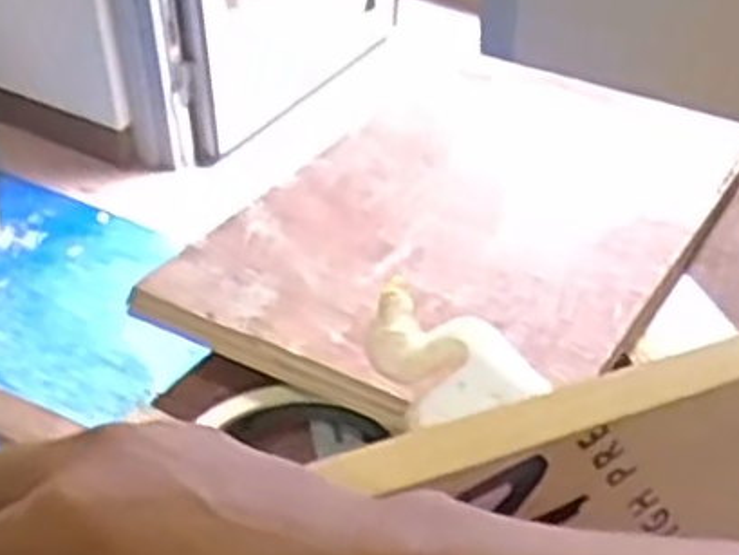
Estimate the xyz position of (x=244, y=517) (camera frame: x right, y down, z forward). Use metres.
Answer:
(-0.034, 0.065, 0.319)

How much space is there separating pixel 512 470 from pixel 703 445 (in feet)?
0.282

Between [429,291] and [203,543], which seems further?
[429,291]

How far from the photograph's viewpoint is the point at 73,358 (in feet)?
6.941

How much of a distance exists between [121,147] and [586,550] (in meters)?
2.346

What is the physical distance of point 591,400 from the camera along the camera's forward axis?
41.5cm

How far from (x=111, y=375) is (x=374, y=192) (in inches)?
45.88

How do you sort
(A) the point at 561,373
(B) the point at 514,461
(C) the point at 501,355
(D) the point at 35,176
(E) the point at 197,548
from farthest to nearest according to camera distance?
1. (D) the point at 35,176
2. (A) the point at 561,373
3. (C) the point at 501,355
4. (B) the point at 514,461
5. (E) the point at 197,548

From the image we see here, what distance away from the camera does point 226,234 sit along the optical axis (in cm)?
100.1

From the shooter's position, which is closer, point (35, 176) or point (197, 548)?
point (197, 548)

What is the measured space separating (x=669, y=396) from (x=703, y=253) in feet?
2.185

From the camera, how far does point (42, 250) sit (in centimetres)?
233.6

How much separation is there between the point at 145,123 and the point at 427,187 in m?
1.534

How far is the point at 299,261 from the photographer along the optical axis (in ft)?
3.206

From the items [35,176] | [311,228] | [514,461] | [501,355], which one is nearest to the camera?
[514,461]

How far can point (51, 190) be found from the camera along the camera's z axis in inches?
96.03

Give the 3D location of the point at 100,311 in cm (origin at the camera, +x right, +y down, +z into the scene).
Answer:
(-50.4, 6.4, 220.2)

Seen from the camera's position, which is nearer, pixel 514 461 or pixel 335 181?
pixel 514 461

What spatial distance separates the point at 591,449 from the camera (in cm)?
41.3

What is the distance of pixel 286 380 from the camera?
88.2 centimetres

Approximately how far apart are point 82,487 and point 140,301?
24.98 inches

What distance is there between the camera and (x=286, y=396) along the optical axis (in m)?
0.879

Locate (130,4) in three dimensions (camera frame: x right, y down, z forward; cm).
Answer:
(-48.5, -55.6, 236.7)
